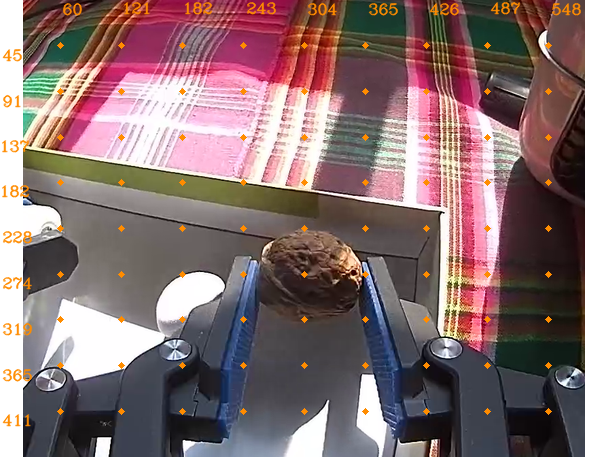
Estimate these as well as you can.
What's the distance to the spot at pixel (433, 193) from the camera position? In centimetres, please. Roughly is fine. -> It's 16 cm away.
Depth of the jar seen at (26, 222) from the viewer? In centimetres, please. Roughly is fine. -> About 12 cm from the camera.
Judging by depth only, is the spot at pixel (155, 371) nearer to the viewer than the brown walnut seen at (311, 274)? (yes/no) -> yes
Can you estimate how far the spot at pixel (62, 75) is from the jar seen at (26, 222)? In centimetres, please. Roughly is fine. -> Approximately 13 cm.
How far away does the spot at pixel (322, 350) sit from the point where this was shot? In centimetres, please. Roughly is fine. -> About 13 cm.
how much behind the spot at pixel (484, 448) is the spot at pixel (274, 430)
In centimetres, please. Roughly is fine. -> Around 7 cm, I think.
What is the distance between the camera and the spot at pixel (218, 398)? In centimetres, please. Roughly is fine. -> About 8 cm from the camera.
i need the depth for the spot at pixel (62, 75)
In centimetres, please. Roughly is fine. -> Estimated at 21 cm.
